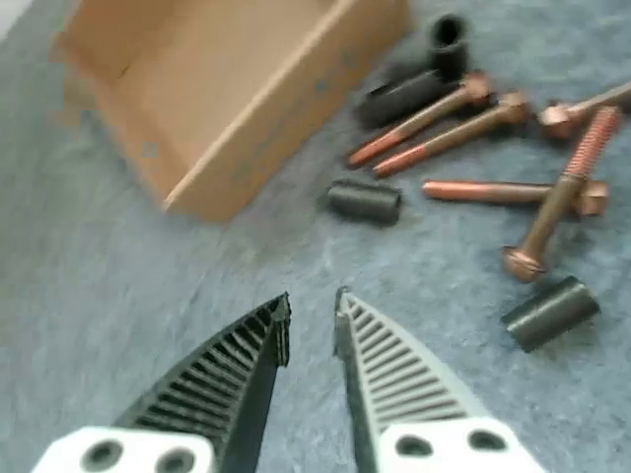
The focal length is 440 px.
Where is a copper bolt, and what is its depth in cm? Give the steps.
Pixel: (523, 260)
Edge pixels: (513, 275), (619, 120)
Size in the image = sqrt((619 - 513)**2 + (275 - 120)**2) = 188 px
Real size ~ 8.0 cm
Depth = focal length * real size / size in the image = 440 * 8.0 / 188 = 18.7 cm
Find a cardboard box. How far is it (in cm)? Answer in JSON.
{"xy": [209, 89], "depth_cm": 27.8}
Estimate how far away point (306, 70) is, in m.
0.20
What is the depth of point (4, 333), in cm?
33.0
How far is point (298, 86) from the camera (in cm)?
20.7
